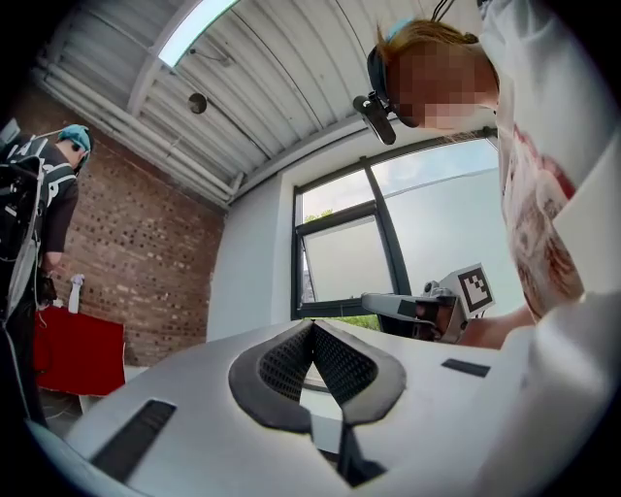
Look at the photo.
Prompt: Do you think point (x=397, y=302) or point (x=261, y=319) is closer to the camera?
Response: Looks like point (x=397, y=302).

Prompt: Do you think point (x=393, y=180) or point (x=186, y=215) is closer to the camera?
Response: Looks like point (x=393, y=180).

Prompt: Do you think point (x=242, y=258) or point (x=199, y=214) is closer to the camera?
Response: Looks like point (x=242, y=258).

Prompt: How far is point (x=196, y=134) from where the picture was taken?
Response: Point (x=196, y=134) sits about 1.30 m away.

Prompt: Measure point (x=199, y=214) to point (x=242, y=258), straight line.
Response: approx 1.04 m

